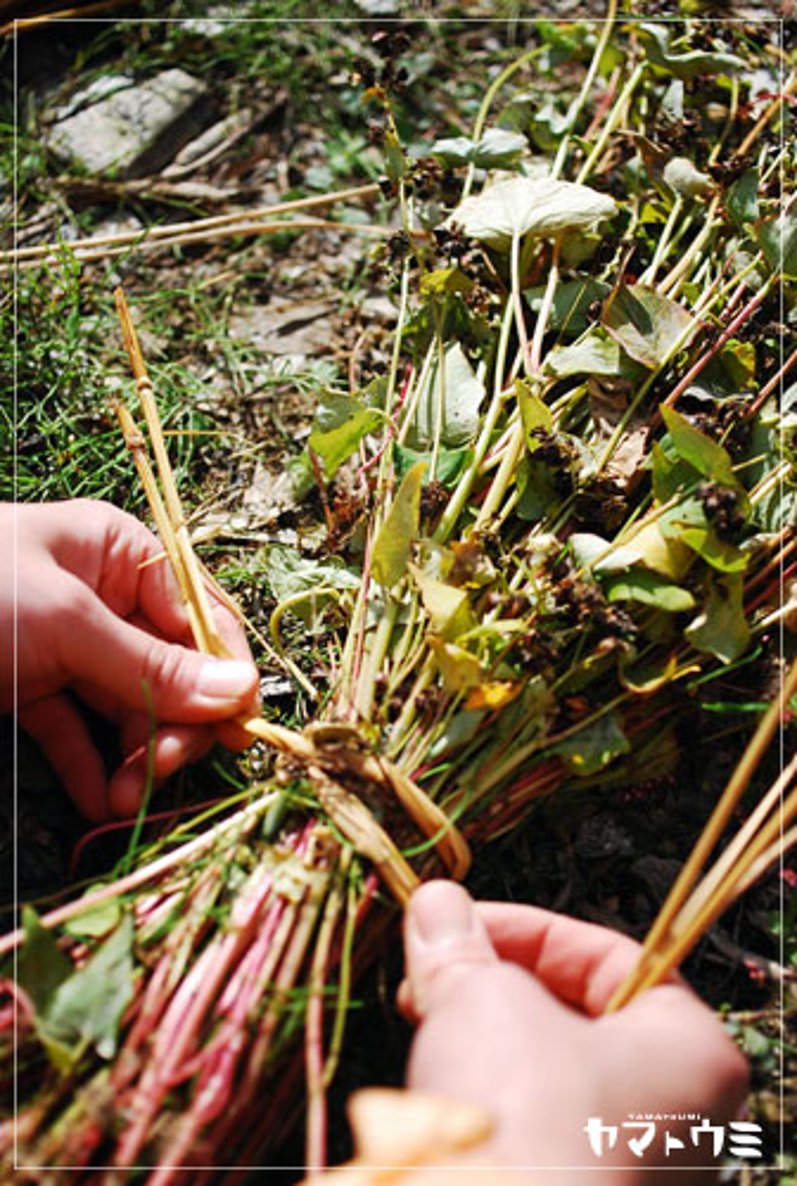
the green leaf @ (530, 209) span ... 7 cm.
